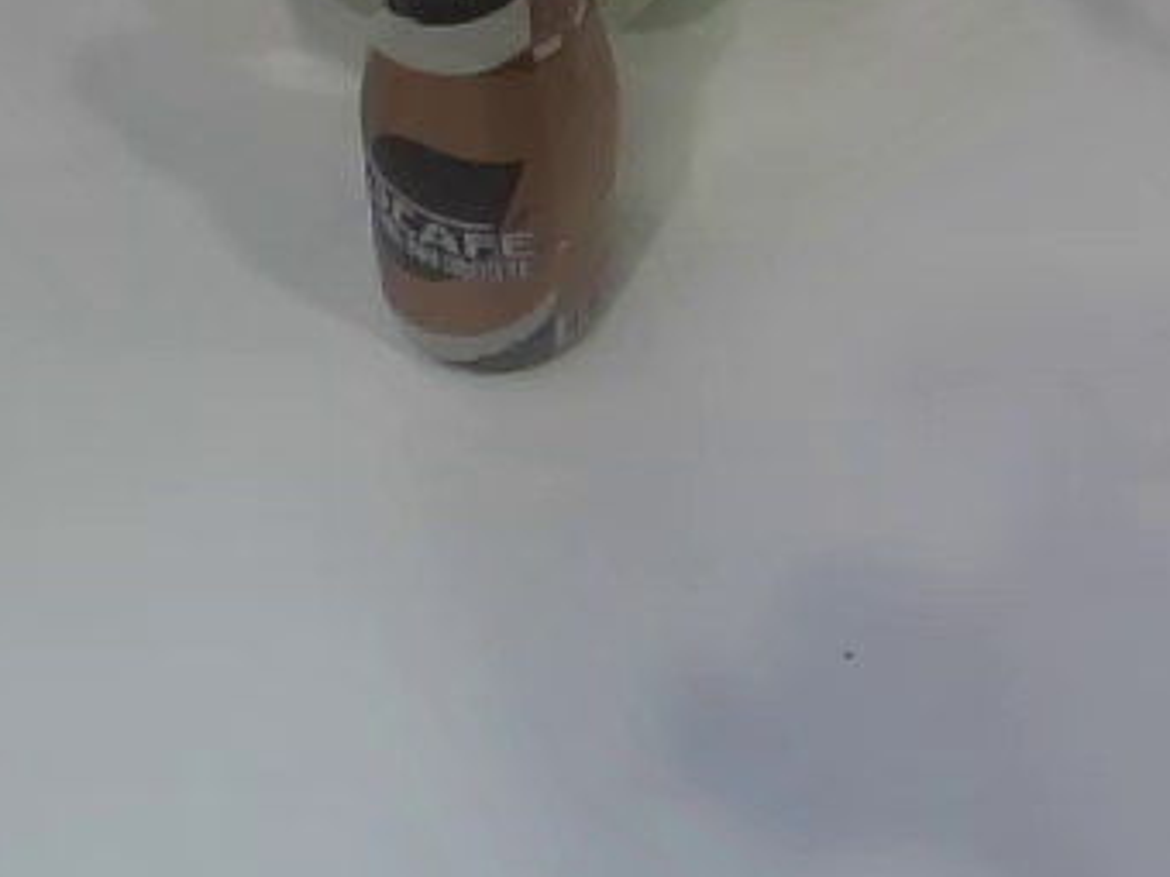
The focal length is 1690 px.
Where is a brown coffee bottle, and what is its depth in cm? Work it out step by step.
Location: (493, 84)
Edge pixels: (363, 118), (617, 118)
Apparent size = 617 − 363 = 254 px
True size ≈ 5.4 cm
Distance = focal length × true size ÷ apparent size = 1690 × 5.4 ÷ 254 = 35.9 cm
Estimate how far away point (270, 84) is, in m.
0.46
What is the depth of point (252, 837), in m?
0.39
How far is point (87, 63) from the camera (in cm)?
45.6
